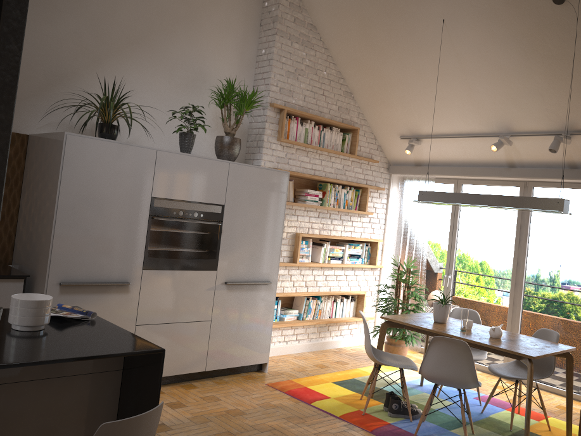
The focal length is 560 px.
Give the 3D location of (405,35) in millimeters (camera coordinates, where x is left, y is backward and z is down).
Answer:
(-1195, -5722, -1894)

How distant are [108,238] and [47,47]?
174 centimetres

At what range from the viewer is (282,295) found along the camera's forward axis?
6257 millimetres

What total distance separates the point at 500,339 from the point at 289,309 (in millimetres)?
2654

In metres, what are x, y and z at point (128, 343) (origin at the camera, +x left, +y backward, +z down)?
(0.75, -2.62, 0.58)

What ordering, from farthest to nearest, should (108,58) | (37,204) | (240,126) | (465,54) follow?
(240,126) > (465,54) > (108,58) > (37,204)

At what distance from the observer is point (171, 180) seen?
4.70 meters

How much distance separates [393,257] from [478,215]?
1.20 m

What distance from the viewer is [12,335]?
2.54 m

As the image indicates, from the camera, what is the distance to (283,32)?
19.8 feet

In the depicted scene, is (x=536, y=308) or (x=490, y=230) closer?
(x=536, y=308)

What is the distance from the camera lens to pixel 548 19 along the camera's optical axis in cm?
473

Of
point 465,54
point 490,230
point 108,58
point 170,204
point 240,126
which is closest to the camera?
point 170,204

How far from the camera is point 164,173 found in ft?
15.3

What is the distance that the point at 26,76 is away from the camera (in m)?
4.59

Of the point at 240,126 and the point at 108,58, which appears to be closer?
the point at 108,58

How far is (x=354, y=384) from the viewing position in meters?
5.49

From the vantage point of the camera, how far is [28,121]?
182 inches

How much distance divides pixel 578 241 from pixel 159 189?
14.4ft

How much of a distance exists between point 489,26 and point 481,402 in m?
3.48

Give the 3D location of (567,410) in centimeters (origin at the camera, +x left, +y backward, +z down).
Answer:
(-226, -465, 157)

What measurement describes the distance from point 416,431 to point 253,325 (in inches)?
71.9

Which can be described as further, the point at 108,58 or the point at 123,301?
the point at 108,58
